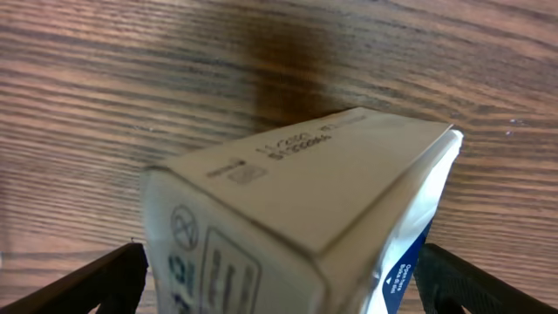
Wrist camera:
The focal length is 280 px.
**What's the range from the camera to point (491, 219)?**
11.7 centimetres

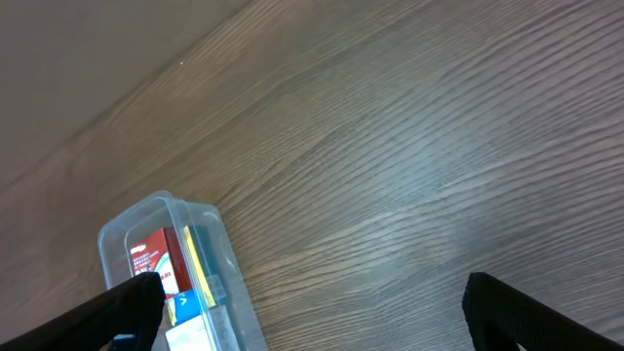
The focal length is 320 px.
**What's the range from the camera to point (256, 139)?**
45.2 centimetres

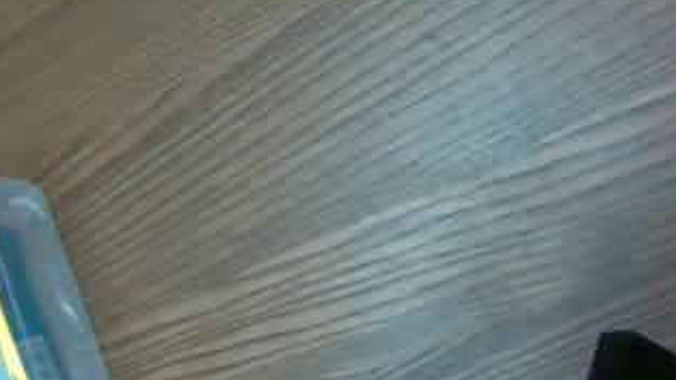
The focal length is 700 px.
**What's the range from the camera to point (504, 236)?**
36.9 centimetres

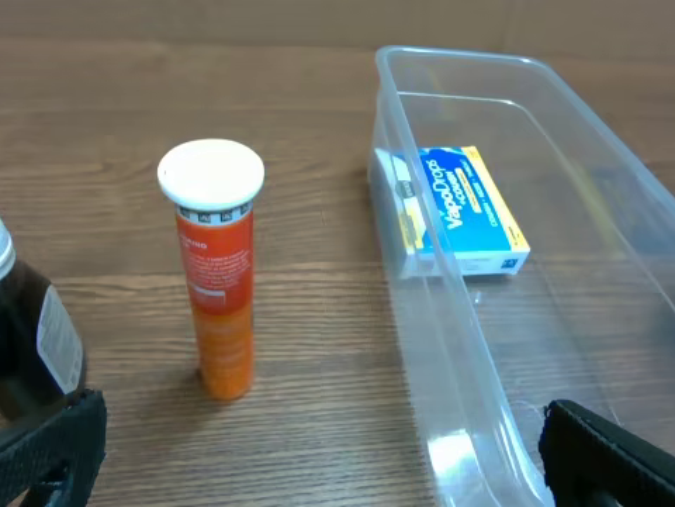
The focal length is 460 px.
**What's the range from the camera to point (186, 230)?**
15.2 centimetres

